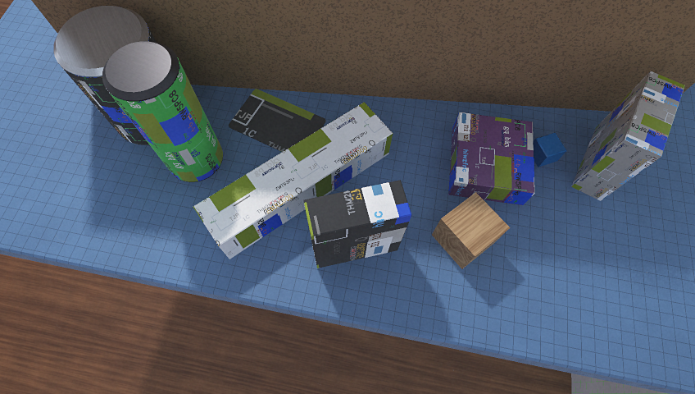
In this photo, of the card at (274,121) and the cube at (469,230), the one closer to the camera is the cube.
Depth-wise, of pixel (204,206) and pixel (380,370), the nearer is pixel (204,206).
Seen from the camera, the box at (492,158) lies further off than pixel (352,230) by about 0.09 meters.
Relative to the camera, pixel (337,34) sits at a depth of 0.38 meters.
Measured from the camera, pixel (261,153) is 0.43 meters away.
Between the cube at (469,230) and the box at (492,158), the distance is 0.08 meters.
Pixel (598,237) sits 0.40 meters from the camera.
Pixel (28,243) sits 0.39 meters from the camera.
